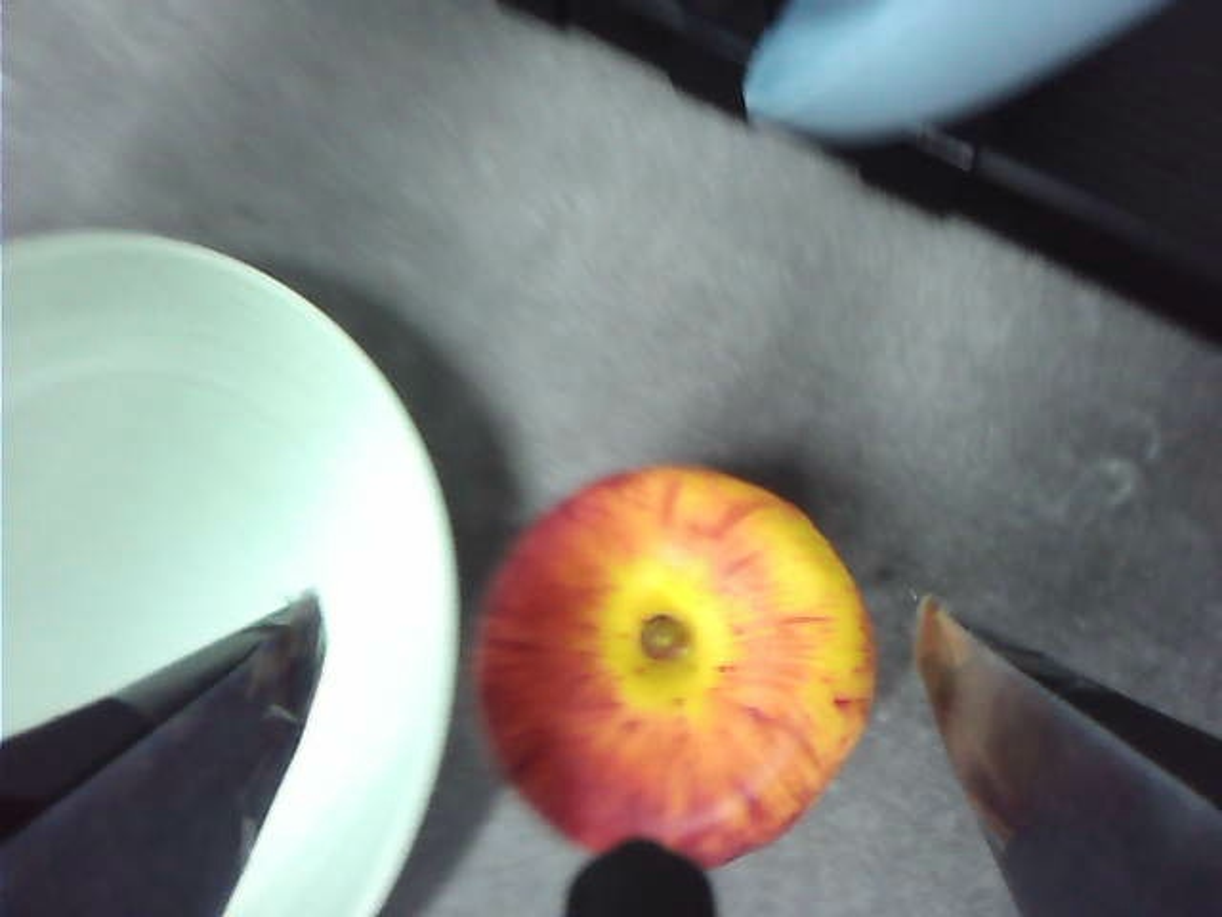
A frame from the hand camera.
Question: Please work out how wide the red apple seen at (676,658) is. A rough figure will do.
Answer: 6 cm.

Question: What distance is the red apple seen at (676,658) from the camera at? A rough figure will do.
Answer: 14 cm.

